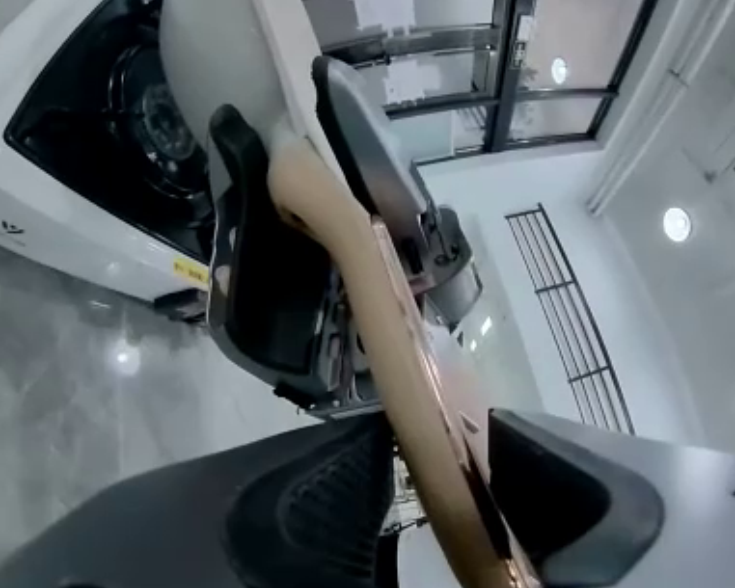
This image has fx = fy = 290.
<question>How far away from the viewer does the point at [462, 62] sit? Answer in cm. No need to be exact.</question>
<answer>218</answer>
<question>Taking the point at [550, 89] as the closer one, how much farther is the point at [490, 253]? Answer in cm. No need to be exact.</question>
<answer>157</answer>
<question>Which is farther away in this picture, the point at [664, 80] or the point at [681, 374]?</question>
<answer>point at [681, 374]</answer>
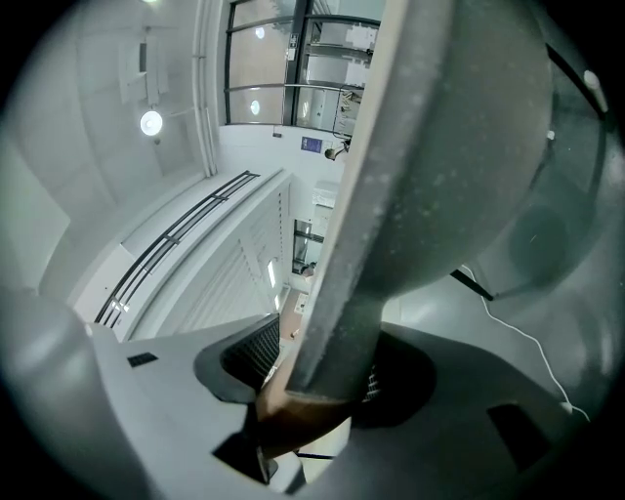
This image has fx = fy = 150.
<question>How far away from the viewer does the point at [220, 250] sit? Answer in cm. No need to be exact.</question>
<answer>162</answer>
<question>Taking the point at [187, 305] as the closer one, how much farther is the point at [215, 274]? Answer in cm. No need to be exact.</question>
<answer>61</answer>
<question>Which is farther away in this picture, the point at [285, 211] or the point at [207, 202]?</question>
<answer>point at [285, 211]</answer>
